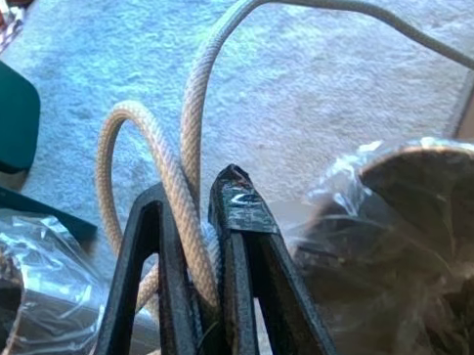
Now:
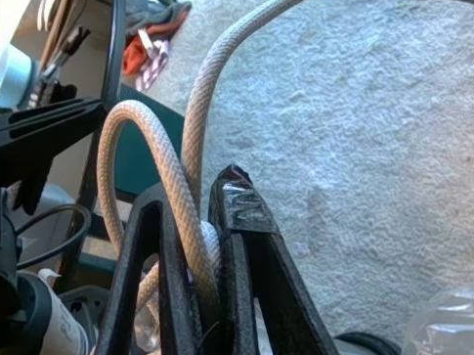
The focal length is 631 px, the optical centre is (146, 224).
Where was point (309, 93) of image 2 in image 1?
[144, 75]
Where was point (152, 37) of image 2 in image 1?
[10, 3]
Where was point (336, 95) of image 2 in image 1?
[167, 80]
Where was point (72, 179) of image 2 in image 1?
out of view
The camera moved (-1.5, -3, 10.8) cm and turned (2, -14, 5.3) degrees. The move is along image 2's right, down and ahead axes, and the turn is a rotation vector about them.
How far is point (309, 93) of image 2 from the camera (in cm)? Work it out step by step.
In image 1: (144, 75)
Lens distortion: small
Corrected for the turn = (144, 75) rotated by (-2, 14, -5.3) degrees = (287, 88)
Parallax in x = 287 - 309 = -22 px
Pixels from centre = 287 - 146 = 141 px
Depth = (focal length * move right - pixels from centre * move ahead) / parallax = (631 * (-1.5) - 141 * 10.8) / (-22) = (-946.5 - 1522.8) / (-22) = -2469.3 / (-22) = 112.2 cm
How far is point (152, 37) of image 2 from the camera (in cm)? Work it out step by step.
In image 1: (10, 3)
Lens distortion: small
Corrected for the turn = (10, 3) rotated by (-2, 14, -5.3) degrees = (149, 39)
Parallax in x = 149 - 152 = -3 px, too small to triangulate
Depth by eye: about 176.4 cm
